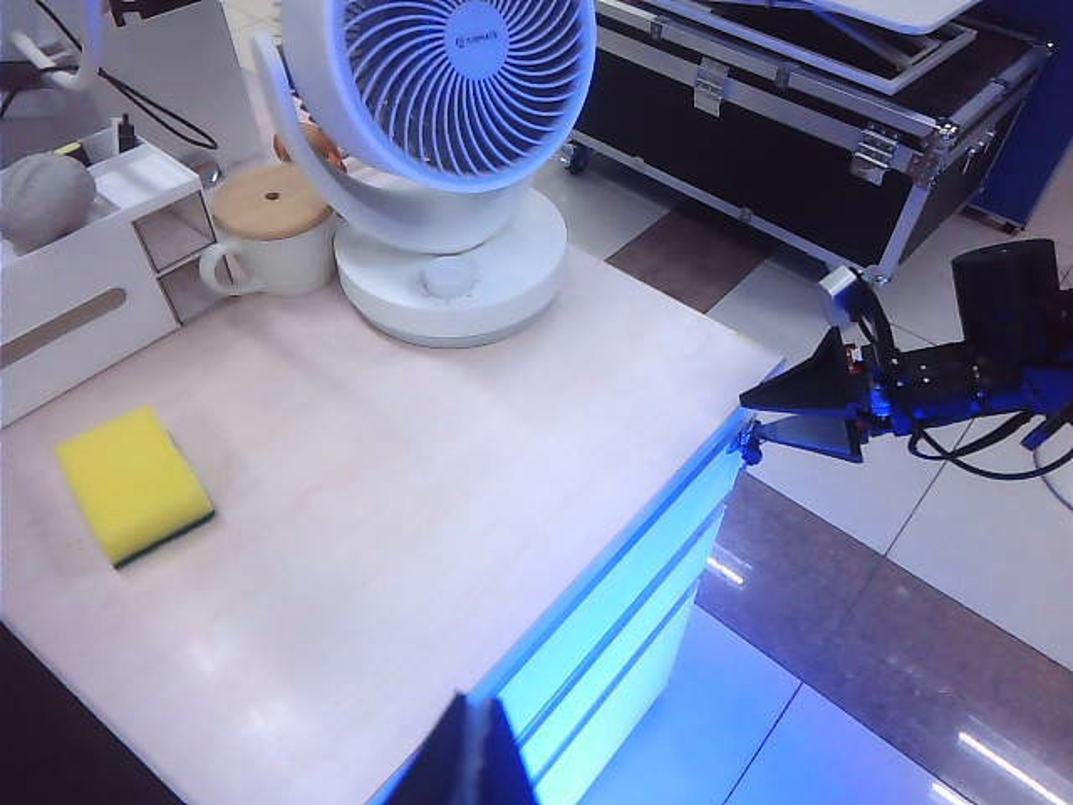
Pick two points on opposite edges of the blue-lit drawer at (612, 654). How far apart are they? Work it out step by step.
True span ~ 31.5 cm
Endpoints: (525, 762), (720, 522)
Span in pixels = sqrt((720 - 525)**2 + (762 - 522)**2) = 309 px
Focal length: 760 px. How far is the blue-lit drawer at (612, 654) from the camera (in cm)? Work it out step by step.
Distance = focal length * true span / span in pixels = 760 * 31.5 / 309 = 77.5 cm
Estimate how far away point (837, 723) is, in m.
1.218
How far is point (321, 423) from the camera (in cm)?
59.0
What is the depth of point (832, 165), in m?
1.676
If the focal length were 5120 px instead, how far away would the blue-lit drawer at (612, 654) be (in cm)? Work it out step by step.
Distance = focal length * true span / span in pixels = 5120 * 31.5 / 309 = 521.9 cm
